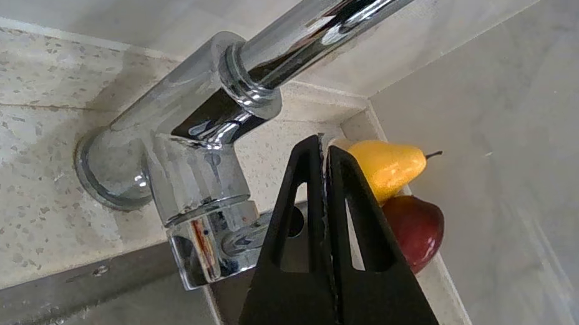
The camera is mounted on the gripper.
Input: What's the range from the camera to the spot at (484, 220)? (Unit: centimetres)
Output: 48.1cm.
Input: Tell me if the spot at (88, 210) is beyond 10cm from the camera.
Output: Yep.
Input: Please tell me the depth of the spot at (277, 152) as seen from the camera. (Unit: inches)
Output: 15.8in.
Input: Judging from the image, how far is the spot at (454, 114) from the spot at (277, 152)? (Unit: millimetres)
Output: 236mm.
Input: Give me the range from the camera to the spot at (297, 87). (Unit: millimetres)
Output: 389mm.
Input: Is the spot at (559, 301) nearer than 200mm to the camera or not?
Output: Nope.
